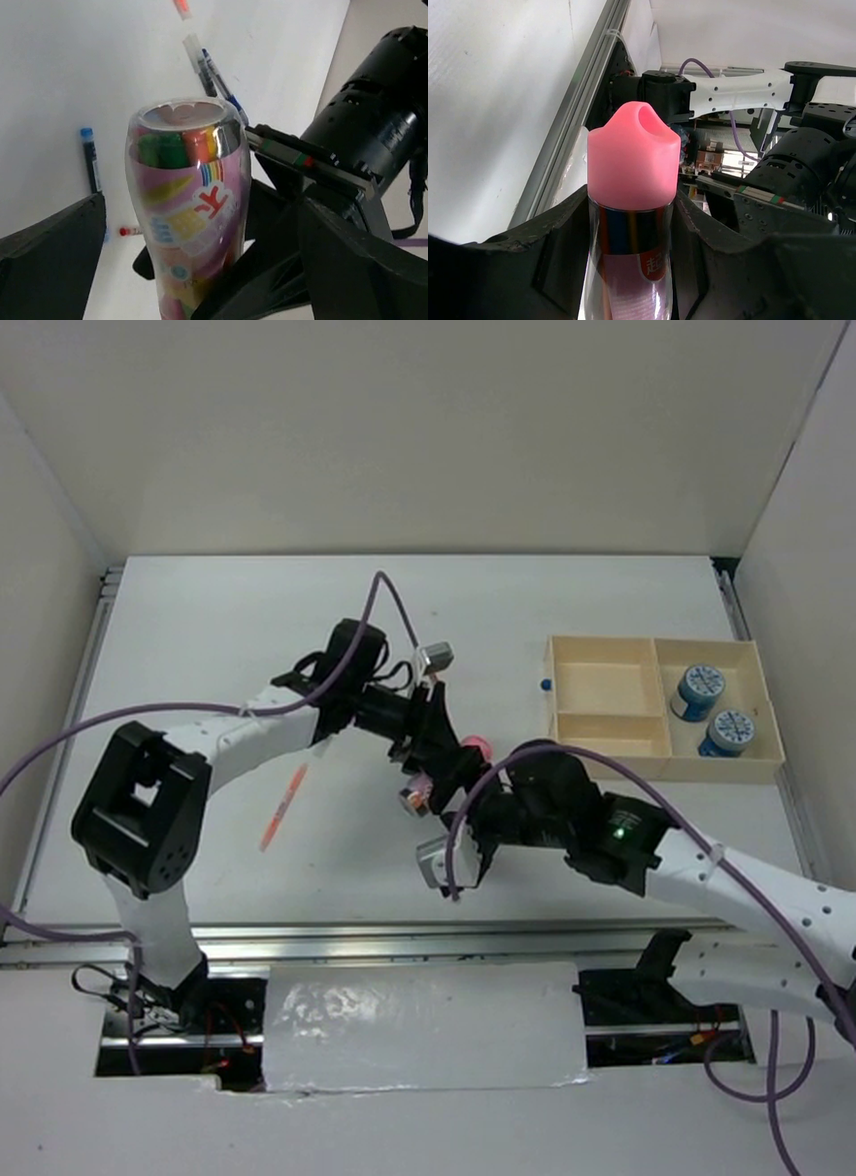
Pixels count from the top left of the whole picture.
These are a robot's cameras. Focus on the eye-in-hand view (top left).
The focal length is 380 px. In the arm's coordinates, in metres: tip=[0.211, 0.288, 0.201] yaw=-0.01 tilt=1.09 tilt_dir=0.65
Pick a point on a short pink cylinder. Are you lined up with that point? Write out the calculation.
Short pink cylinder: at (187, 216)
Going straight down, the gripper lands at: (199, 203)
Error right in the picture ≈ -0.011 m
Error up in the picture ≈ 0.000 m
Picture right, in the arm's axes = (cos(yaw), sin(yaw)) = (cos(-0.01), sin(-0.01)) = (1.000, -0.010)
Picture up, in the arm's axes = (-sin(yaw), cos(yaw)) = (0.010, 1.000)
Move = error right × picture right + error up × picture up = -0.011 × (1.000, -0.010) + 0.000 × (0.010, 1.000) = (-0.011, 0.000) m
Target = tip + move = (0.211, 0.288) + (-0.011, 0.000) = (0.200, 0.288) m
Distance to move = √((-0.011)² + 0.000²) = 0.011 m
Lined up (within 0.02 m)? 0.011 < 0.02, so yes
